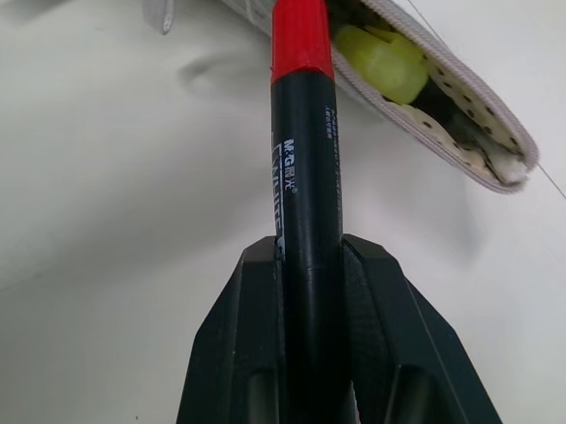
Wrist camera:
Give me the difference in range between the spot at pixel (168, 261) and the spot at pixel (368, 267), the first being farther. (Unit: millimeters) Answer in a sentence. From the camera, the spot at pixel (168, 261) is more distant than the spot at pixel (368, 267) by 77 millimeters.
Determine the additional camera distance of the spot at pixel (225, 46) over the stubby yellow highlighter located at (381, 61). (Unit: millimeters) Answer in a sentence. The front-to-back separation from the stubby yellow highlighter located at (381, 61) back to the spot at pixel (225, 46) is 56 millimeters.
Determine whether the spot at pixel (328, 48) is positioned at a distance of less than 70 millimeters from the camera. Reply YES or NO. NO
